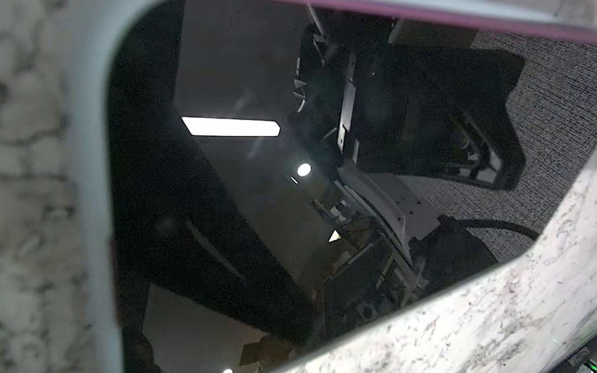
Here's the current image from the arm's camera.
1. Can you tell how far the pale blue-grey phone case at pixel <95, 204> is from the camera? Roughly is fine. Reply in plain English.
The camera sees the pale blue-grey phone case at pixel <95, 204> at a depth of 5 cm.
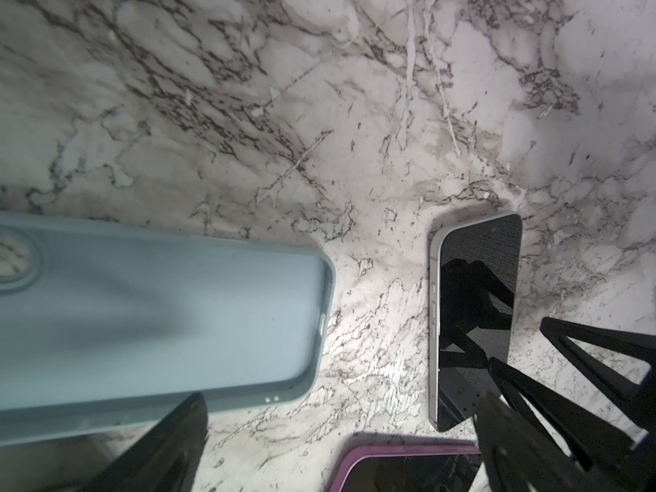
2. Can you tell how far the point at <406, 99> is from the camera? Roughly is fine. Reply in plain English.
The camera sees the point at <406, 99> at a depth of 14 cm.
